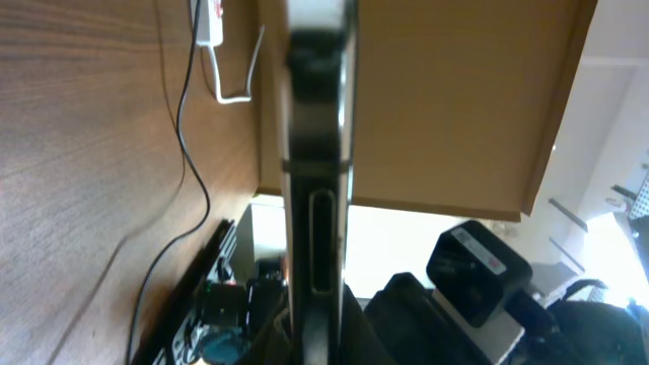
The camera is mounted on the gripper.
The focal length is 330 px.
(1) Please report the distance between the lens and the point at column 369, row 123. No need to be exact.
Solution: Depth: 866 millimeters.
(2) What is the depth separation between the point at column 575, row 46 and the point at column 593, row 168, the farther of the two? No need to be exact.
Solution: 1348 millimeters farther.
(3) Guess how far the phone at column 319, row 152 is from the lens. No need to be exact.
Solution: I'd say 52 millimeters.
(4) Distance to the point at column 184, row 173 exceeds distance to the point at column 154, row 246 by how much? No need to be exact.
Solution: About 69 millimeters.
